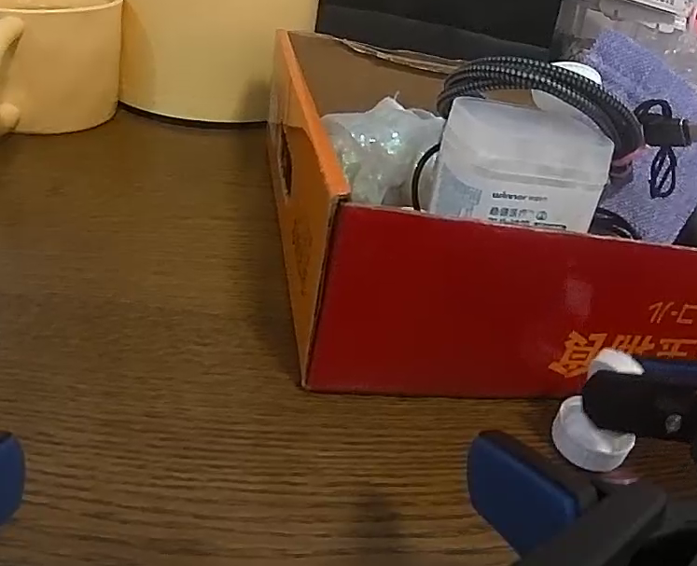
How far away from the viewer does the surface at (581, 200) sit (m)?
The depth is 0.268 m.
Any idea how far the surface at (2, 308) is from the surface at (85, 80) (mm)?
I'd say 191 mm.
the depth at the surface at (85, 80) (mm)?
Around 376 mm.
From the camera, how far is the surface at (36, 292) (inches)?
Somewhere near 9.8 in.
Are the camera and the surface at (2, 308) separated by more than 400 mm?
no
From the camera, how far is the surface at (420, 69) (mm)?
It's about 407 mm away.
